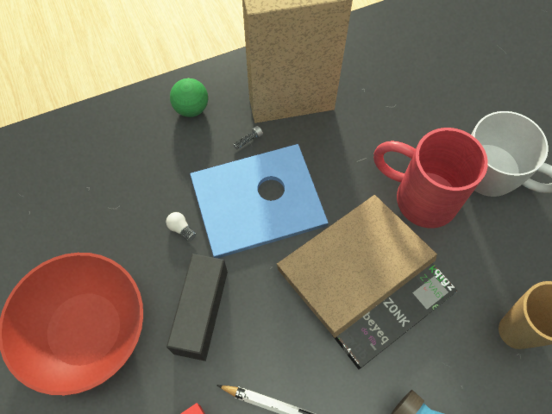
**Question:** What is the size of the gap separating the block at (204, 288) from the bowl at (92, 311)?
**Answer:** 2.6 centimeters

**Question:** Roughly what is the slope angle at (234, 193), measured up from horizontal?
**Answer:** 0 deg

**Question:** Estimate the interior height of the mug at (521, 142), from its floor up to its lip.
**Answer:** 5.7 centimeters

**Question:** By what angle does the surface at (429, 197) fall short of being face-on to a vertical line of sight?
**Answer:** 90 deg

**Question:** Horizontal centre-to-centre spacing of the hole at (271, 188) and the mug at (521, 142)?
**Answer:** 24.1 centimeters

